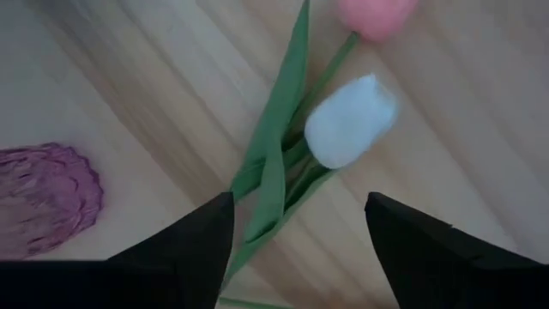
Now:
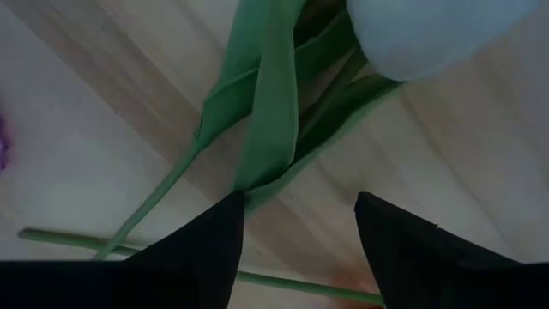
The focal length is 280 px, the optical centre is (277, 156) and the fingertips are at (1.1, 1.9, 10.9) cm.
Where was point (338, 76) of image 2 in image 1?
[306, 165]
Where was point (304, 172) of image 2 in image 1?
[290, 222]
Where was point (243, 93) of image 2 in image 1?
[254, 175]
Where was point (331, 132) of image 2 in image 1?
[302, 193]
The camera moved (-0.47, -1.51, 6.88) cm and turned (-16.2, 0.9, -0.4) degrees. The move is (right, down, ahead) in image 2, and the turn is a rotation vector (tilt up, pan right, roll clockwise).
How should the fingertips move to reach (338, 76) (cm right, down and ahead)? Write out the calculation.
Match in image 1: (306, 165)
Lens distortion: small
Corrected for the turn = (306, 165) rotated by (16.2, -0.9, 0.4) degrees = (303, 85)
Disparity in x = 303 - 338 = -35 px
Pixels from centre = 303 - 277 = 26 px
Depth = (focal length * move right - pixels from centre * move ahead) / disparity = (280 * (-0.47) - 26 * 6.88) / (-35) = (-131.6 - 178.88) / (-35) = -310.48 / (-35) = 8.9 cm
Right of the camera = (x - centre x) * depth / focal length = (338 - 277) * 8.9 / 280 = 1.9 cm
Down from the camera = (y - centre y) * depth / focal length = (76 - 156) * 8.9 / 280 = -2.5 cm
Offset = (right, down, depth) - fingertips = (1.9, -2.5, 8.9) - (1.1, 1.9, 10.9) = (0.8, -4.4, -2.0) cm
Would the fingertips close on that exact spot? no
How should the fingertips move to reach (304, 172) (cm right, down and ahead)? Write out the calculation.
Match in image 1: (290, 222)
Lens distortion: small
Corrected for the turn = (290, 222) rotated by (16.2, -0.9, 0.4) degrees = (285, 142)
Disparity in y = 142 - 172 = -30 px
Pixels from centre = 142 - 156 = -14 px
Depth = (focal length * move down - pixels from centre * move ahead) / disparity = (280 * (-1.51) - (-14) * 6.88) / (-30) = (-422.8 - (-96.32)) / (-30) = -326.48 / (-30) = 10.9 cm
Right of the camera = (x - centre x) * depth / focal length = (304 - 277) * 10.9 / 280 = 1.1 cm
Down from the camera = (y - centre y) * depth / focal length = (172 - 156) * 10.9 / 280 = 0.6 cm
Offset = (right, down, depth) - fingertips = (1.1, 0.6, 10.9) - (1.1, 1.9, 10.9) = (0.0, -1.3, 0.0) cm
Would the fingertips close on that exact spot? maybe
